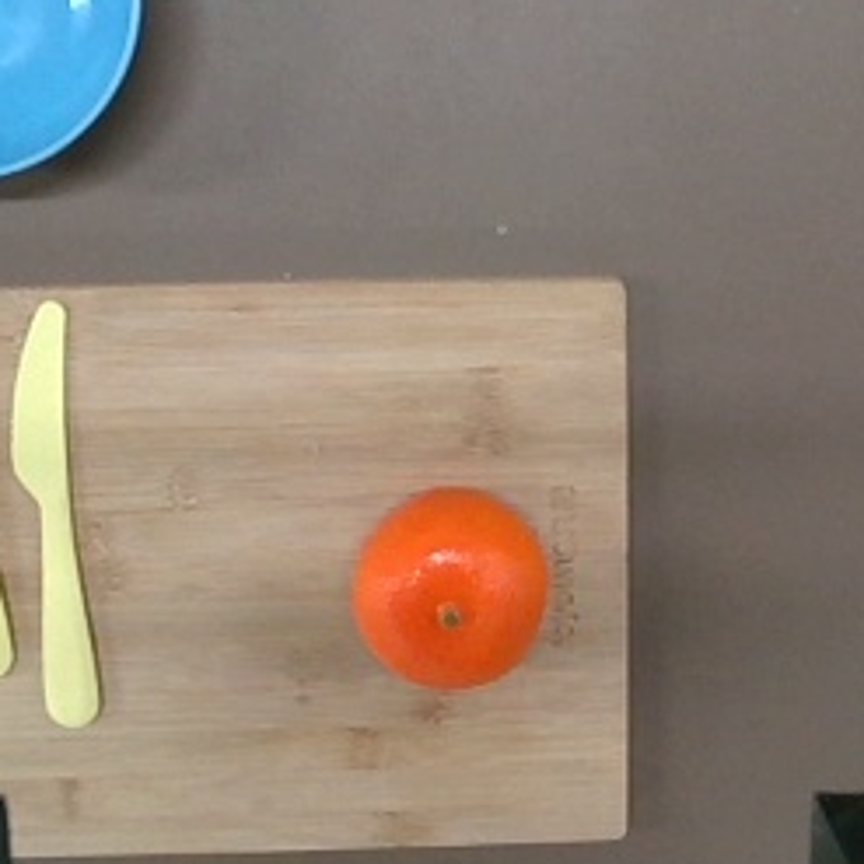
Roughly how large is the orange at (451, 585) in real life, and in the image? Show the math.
Physical span ≈ 7.4 cm
Edges: (451, 487), (451, 687)
Span in pixels = 687 - 487 = 200 px
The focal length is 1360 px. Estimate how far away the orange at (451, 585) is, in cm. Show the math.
Depth = focal length * physical span / span in pixels = 1360 * 7.4 / 200 = 50.3 cm
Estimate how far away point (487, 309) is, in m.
0.540
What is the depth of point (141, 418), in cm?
54.1
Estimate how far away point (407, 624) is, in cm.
49.7
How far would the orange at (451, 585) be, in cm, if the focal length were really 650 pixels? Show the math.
Depth = focal length * physical span / span in pixels = 650 * 7.4 / 200 = 24.1 cm
